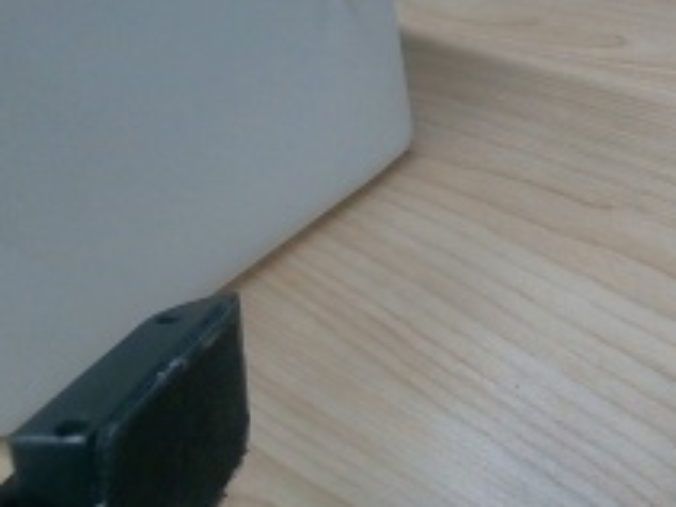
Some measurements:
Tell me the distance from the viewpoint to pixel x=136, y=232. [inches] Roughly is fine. Around 7 inches.
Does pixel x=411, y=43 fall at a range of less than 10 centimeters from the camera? No.
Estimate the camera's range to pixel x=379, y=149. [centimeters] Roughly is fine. Around 22 centimeters.
